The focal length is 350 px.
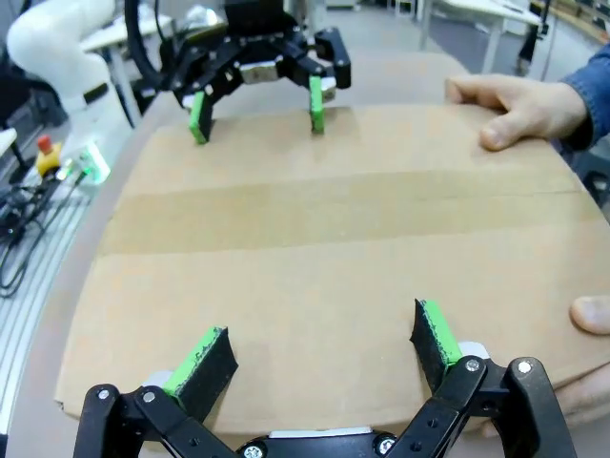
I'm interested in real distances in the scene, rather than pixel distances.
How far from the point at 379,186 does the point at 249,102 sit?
0.387 metres

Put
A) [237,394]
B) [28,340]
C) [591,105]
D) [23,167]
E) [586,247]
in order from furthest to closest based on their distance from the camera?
[23,167] → [28,340] → [591,105] → [586,247] → [237,394]

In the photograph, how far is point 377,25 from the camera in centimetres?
310.4

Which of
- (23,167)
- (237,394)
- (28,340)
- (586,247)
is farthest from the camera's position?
(23,167)

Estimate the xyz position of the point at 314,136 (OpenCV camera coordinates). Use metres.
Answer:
(0.006, -0.074, 0.251)

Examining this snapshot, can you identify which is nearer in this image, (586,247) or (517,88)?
(586,247)

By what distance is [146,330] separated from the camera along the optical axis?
142mm

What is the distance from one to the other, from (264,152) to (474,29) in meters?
4.638

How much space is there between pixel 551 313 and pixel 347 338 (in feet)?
0.330

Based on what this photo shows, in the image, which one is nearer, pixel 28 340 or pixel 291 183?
pixel 291 183

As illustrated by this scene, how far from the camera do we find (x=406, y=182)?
21.2cm

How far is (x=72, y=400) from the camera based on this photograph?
0.118 m

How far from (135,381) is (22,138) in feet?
11.012

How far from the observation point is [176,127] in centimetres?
27.8

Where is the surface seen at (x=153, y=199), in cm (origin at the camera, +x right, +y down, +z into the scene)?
(-10.1, -2.5, 21.6)

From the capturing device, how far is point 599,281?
141mm

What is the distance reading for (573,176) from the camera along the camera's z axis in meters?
0.197

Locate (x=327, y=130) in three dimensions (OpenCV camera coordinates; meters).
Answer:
(0.017, -0.081, 0.255)

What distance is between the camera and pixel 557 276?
0.147 m

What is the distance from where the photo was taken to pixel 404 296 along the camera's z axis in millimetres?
149

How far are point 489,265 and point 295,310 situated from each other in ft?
0.320

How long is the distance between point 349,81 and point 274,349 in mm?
213
